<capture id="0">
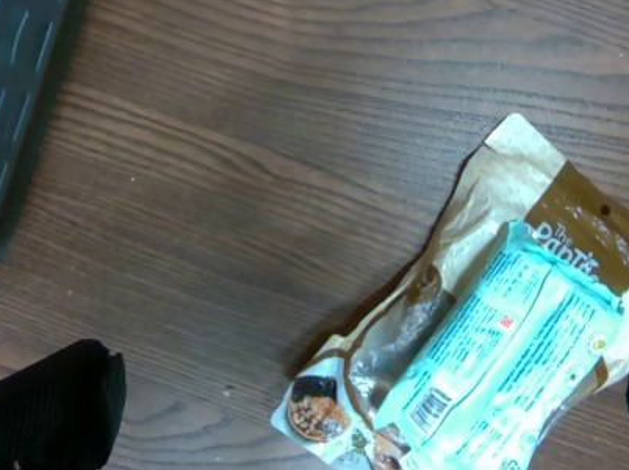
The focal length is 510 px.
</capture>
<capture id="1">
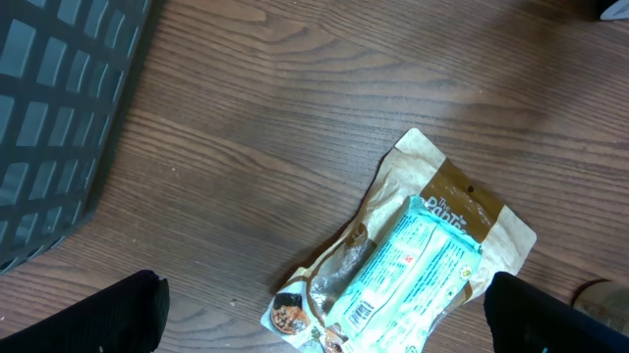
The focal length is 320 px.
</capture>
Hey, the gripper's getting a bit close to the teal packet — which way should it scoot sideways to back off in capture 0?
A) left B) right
A
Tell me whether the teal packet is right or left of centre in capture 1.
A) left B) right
B
